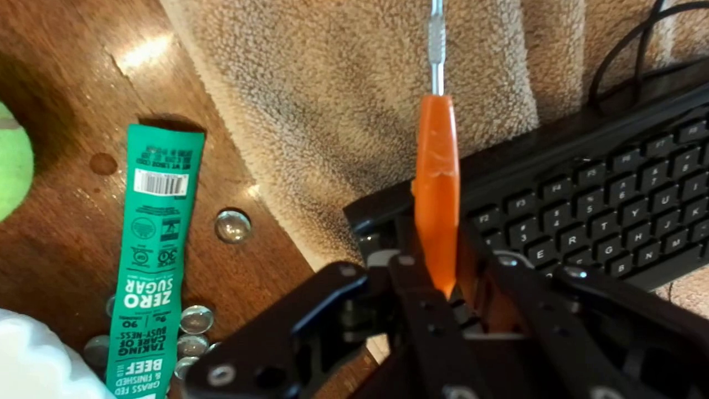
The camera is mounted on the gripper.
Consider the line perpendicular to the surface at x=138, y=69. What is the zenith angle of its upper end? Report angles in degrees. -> 0
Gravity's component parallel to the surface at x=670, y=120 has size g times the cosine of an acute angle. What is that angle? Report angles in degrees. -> 87
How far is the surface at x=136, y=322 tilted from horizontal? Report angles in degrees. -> 10
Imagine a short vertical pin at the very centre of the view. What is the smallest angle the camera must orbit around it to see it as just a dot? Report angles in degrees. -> 28
